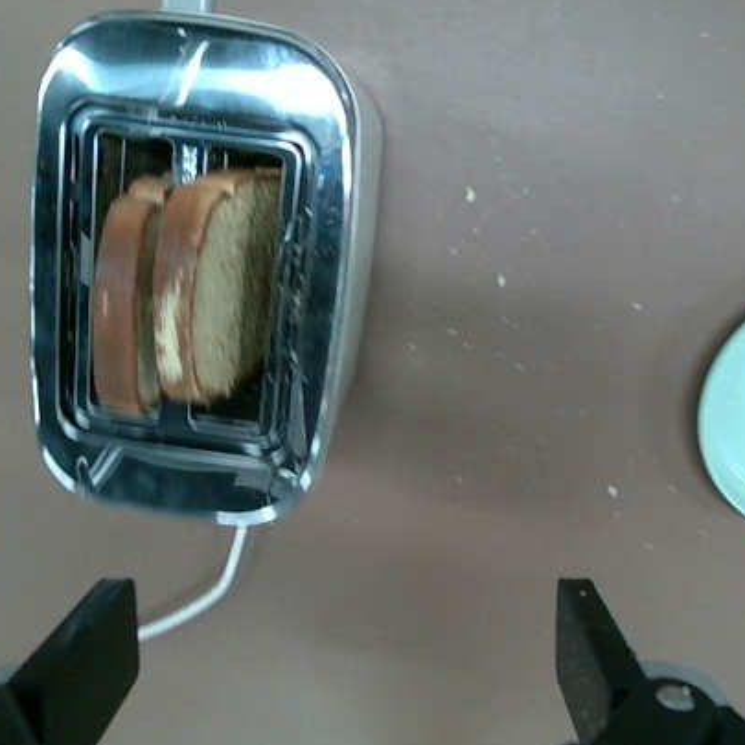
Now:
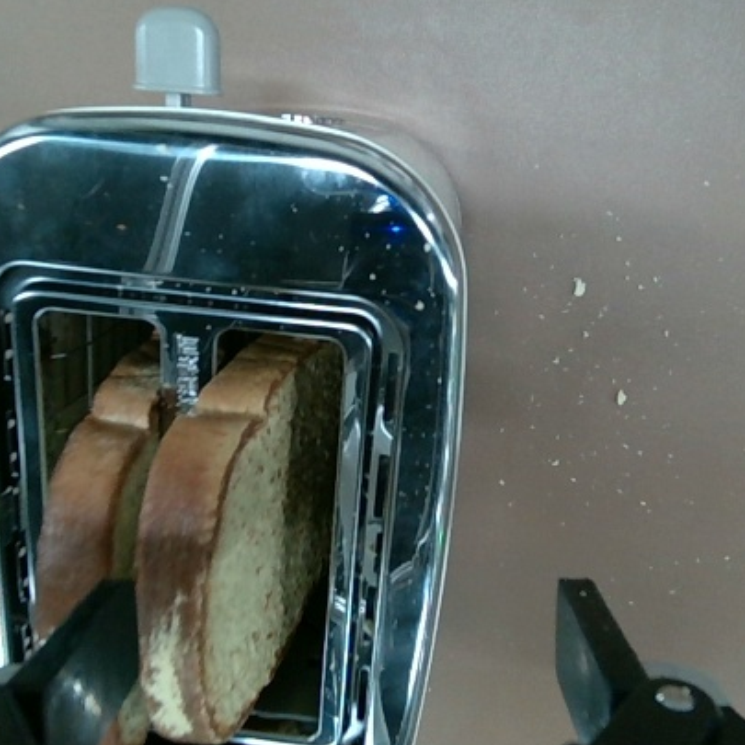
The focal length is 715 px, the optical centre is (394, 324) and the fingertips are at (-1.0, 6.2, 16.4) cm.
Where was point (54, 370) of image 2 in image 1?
[103, 179]
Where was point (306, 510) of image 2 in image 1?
[258, 292]
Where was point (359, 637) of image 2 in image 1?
[287, 361]
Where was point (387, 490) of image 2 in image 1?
[307, 252]
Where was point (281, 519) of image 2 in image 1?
[242, 281]
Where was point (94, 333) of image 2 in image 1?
[128, 159]
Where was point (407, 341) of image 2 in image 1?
[322, 156]
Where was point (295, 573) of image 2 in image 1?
[248, 333]
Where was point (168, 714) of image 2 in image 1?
[169, 360]
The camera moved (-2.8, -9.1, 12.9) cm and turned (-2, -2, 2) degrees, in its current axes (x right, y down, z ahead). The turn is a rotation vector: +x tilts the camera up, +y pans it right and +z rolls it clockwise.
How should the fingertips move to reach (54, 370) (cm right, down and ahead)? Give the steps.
In image 1: (103, 179)
Lens distortion: small
Without the rotation = (103, 179) rotated by (2, 2, -2) degrees = (124, 165)
Shift in y = 165 - 370 = -205 px
Pixels from centre = 165 - 324 = -159 px
Depth = (focal length × move down - pixels from centre × move ahead) / shift = (715 × (-9.1) - (-159) × 12.9) / (-205) = (-6506.5 - (-2051.1)) / (-205) = -4455.4 / (-205) = 21.7 cm
Right of the camera = (x - centre x) × depth / focal length = (54 - 394) × 21.7 / 715 = -10.3 cm
Down from the camera = (y - centre y) × depth / focal length = (370 - 324) × 21.7 / 715 = 1.4 cm
From the fingertips = (right, down, depth) - fingertips = (-10.3, 1.4, 21.7) - (-1.0, 6.2, 16.4) = (-9.3, -4.8, 5.3) cm
If I closed now, would that point be between the fingertips? no
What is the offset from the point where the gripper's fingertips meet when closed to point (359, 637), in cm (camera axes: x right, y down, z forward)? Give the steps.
In image 1: (287, 361)
Lens distortion: small
Without the rotation = (287, 361) rotated by (2, 2, -2) degrees = (313, 339)
Shift in y = 339 - 637 = -298 px
Pixels from centre = 339 - 324 = 15 px
Depth = (focal length × move down - pixels from centre × move ahead) / shift = (715 × (-9.1) - 15 × 12.9) / (-298) = (-6506.5 - 193.5) / (-298) = -6700 / (-298) = 22.5 cm
Right of the camera = (x - centre x) × depth / focal length = (359 - 394) × 22.5 / 715 = -1.1 cm
Down from the camera = (y - centre y) × depth / focal length = (637 - 324) × 22.5 / 715 = 9.8 cm
From the fingertips = (right, down, depth) - fingertips = (-1.1, 9.8, 22.5) - (-1.0, 6.2, 16.4) = (-0.1, 3.6, 6.1) cm
If I closed now, would that point be between the fingertips? no
